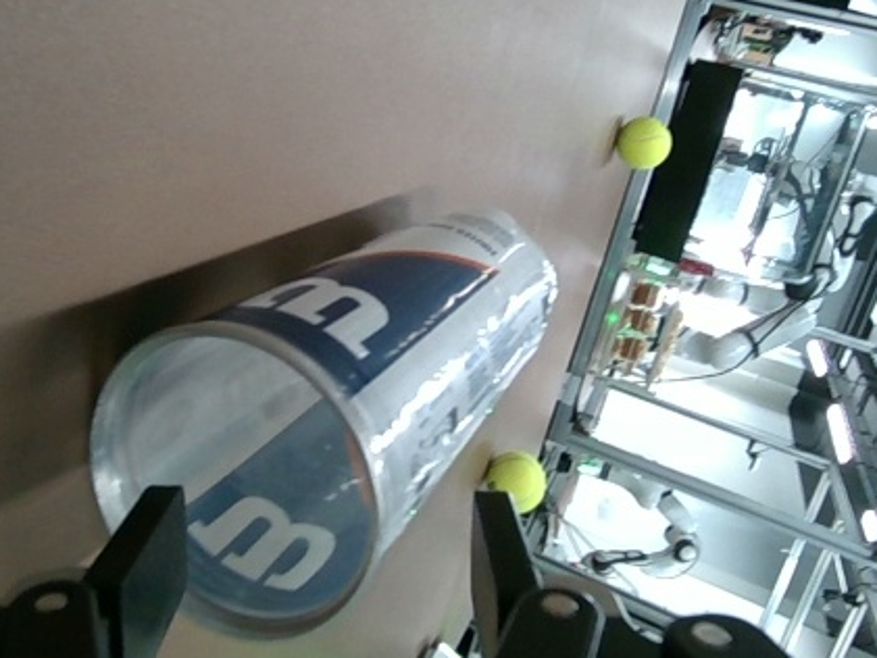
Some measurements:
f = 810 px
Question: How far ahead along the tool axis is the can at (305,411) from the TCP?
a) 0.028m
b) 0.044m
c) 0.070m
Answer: b

